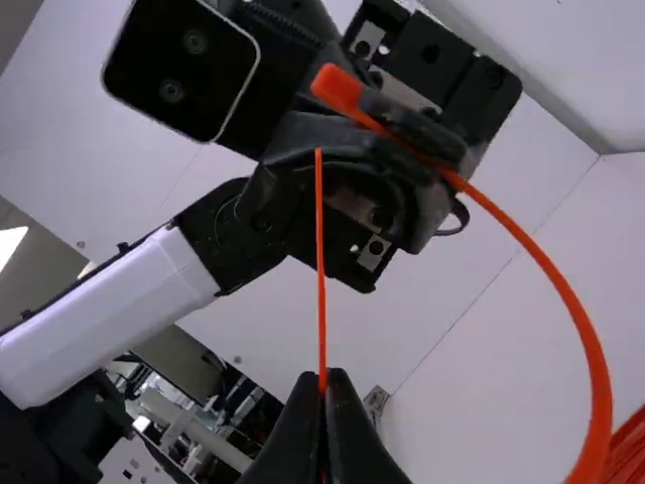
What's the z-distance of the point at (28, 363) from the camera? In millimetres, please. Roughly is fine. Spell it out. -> two hundred seventy-one millimetres
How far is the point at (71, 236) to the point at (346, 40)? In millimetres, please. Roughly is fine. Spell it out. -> eight hundred nineteen millimetres
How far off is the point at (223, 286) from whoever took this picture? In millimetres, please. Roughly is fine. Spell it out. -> two hundred forty-seven millimetres
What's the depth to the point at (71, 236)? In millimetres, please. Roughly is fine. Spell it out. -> seven hundred eighty-six millimetres
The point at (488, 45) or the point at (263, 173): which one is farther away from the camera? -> the point at (488, 45)
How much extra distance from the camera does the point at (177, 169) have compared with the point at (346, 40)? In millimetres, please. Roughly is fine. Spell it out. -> six hundred one millimetres
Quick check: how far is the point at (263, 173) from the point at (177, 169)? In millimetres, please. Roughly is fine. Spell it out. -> six hundred seventy-two millimetres
